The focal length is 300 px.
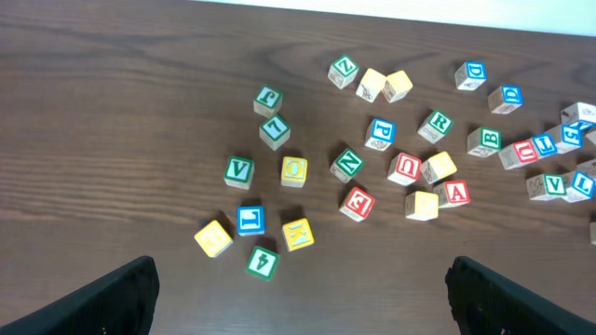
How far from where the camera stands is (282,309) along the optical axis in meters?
0.351

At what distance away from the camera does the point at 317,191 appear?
400mm

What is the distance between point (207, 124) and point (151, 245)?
16.9 cm

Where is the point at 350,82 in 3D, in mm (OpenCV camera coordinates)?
(75, -128, 454)

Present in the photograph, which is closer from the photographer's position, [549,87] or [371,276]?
[371,276]

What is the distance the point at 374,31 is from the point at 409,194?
0.911 feet

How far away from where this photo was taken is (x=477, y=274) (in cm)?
8.1

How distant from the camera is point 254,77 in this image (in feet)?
1.456

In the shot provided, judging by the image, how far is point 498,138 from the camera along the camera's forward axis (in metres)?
0.420

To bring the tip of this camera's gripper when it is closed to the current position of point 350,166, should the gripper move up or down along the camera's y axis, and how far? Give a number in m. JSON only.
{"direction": "up", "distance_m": 0.036}

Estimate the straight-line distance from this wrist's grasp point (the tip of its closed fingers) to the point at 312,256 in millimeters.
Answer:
288

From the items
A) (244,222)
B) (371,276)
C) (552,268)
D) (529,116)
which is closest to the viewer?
(244,222)

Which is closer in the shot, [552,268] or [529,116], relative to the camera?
[552,268]

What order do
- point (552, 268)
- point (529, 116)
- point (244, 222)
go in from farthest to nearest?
point (529, 116)
point (552, 268)
point (244, 222)

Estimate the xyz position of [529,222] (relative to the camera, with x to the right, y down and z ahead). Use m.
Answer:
(0.318, 0.077, 0.416)

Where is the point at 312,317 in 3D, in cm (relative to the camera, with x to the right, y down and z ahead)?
(1.4, 17.5, 35.1)

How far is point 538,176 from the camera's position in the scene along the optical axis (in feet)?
1.357

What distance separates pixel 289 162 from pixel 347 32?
0.258m

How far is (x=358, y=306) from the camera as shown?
1.181ft

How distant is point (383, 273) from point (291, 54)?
338 mm

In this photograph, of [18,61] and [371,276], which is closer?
[371,276]

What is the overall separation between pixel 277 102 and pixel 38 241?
1.069 feet

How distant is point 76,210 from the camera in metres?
0.361

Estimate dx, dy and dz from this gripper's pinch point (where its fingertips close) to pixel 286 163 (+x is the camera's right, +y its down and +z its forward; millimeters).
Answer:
(-16, -39, 280)

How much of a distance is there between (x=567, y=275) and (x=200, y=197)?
0.492 m

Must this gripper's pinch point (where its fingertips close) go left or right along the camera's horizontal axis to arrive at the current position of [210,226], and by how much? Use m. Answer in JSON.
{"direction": "left", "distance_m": 0.101}

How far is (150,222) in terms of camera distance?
36.5 cm
